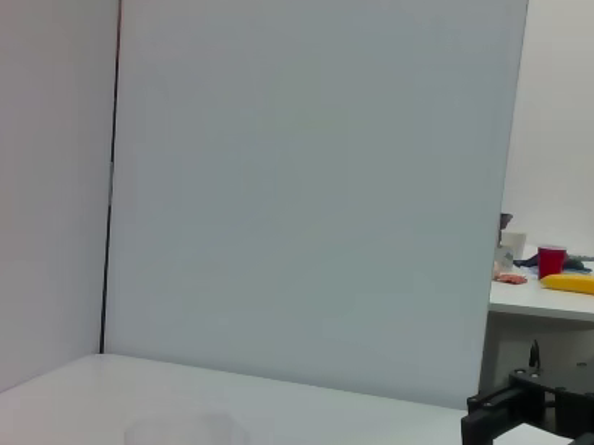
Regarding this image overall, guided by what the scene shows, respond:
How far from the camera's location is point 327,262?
2.872 ft

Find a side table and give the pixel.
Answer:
(568,302)

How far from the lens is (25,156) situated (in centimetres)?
77.3

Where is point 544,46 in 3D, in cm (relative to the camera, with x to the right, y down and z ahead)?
(68.5, -48.6, 247.6)

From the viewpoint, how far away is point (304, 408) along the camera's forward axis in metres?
0.81

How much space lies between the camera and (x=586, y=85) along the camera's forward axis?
245.4cm

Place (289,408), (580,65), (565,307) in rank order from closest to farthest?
1. (289,408)
2. (565,307)
3. (580,65)

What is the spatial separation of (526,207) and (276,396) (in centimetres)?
182.9

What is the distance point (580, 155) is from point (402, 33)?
1775 millimetres

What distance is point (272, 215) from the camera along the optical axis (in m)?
0.89

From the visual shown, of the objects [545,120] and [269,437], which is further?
[545,120]

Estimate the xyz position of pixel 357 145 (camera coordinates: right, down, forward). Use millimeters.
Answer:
(59, -75, 856)

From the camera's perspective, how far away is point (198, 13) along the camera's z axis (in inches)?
34.77

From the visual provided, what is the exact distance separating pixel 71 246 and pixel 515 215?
1.87m

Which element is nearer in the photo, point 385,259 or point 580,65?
point 385,259

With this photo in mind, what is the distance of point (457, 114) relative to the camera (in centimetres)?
83.0

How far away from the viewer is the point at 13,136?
0.75 meters

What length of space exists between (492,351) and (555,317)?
15.1 cm
